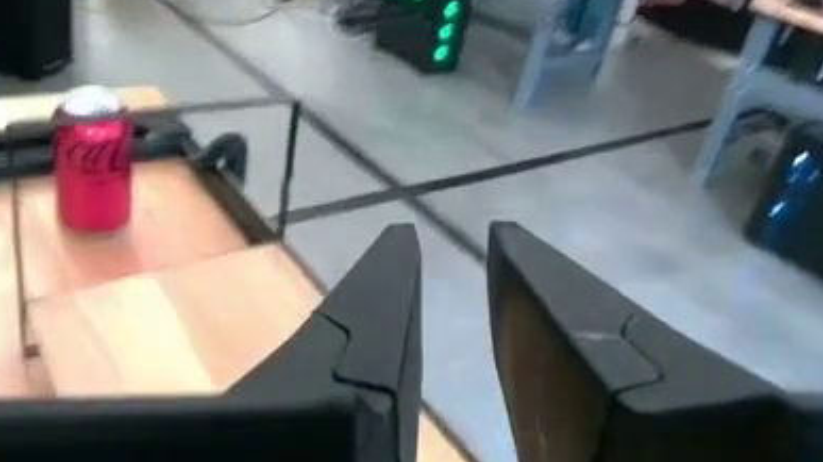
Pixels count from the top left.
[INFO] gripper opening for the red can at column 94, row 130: 0.06 m
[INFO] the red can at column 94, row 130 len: 0.13 m
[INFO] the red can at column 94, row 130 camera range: 0.57 m
